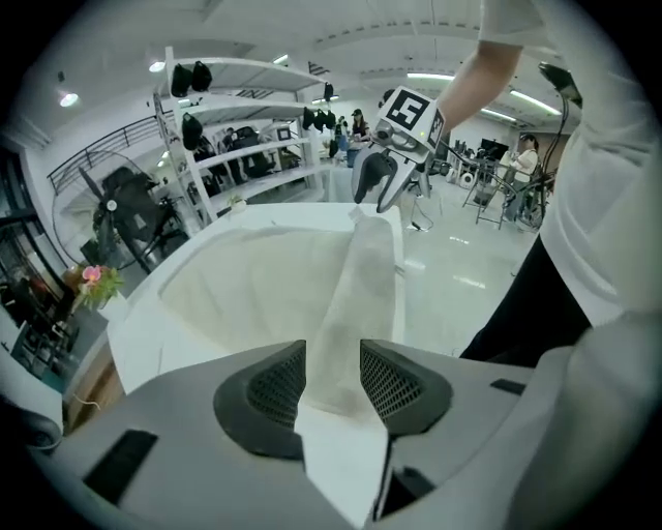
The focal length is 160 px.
Work out which of pixel <322, 324> and the roll at <364, 272> is closer to the camera.
a. pixel <322, 324>
b. the roll at <364, 272>
a. pixel <322, 324>
Work out which of pixel <235, 327> and pixel <343, 375> is closer to the camera.
a. pixel <235, 327>
b. pixel <343, 375>
b. pixel <343, 375>
Work out which of pixel <362, 183> and pixel <252, 322> is closer to the camera.
a. pixel <362, 183>
b. pixel <252, 322>
b. pixel <252, 322>
